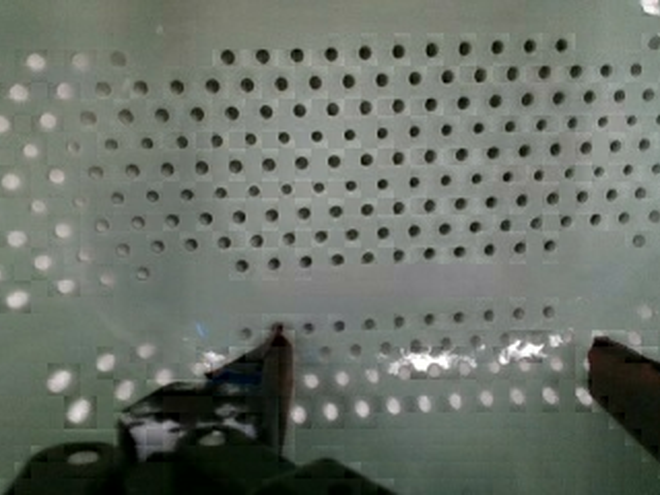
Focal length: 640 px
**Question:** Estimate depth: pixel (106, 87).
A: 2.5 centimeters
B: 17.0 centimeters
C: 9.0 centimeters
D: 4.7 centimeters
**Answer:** B

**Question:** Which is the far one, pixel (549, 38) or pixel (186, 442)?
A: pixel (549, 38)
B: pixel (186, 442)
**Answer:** A

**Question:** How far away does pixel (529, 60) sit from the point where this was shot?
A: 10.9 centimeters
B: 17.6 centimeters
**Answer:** B

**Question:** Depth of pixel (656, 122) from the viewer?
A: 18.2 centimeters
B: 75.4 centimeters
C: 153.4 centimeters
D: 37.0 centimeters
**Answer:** A

